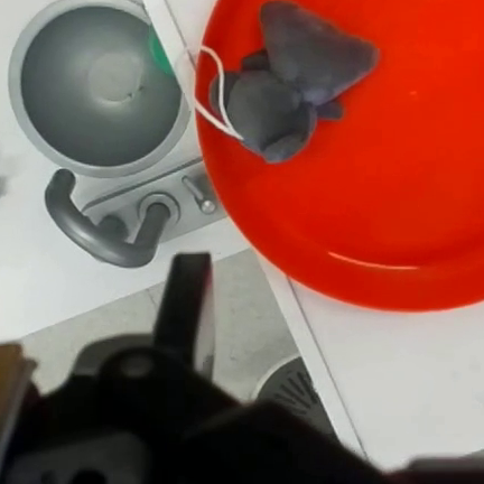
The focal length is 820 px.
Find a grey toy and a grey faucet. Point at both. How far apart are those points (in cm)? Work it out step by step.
Grey toy: pixel (289, 81), depth ≈ 31.8 cm
Grey faucet: pixel (100, 238), depth ≈ 59.7 cm
Offset in the image plane ≈ 15.8 cm
Depth offset = 59.7 − 31.8 = 27.9 cm
Straight-line distance = √(offset in the image plane² + depth offset²) = √(15.8² + 27.9²) = 32.1 cm
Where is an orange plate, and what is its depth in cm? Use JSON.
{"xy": [444, 189], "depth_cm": 35.8}
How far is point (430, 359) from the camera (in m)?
0.385
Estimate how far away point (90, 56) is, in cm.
74.5
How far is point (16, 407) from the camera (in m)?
0.103
